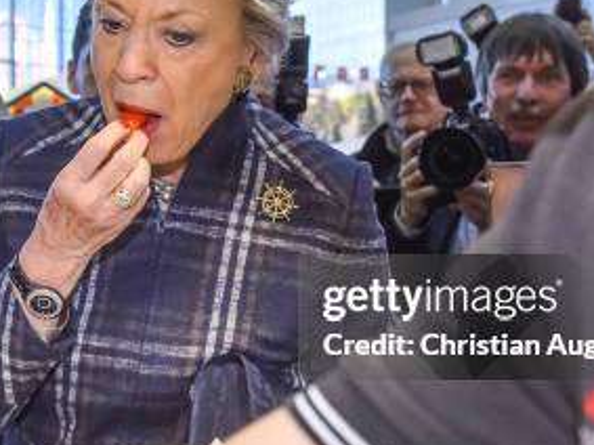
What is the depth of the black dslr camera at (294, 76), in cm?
257.2
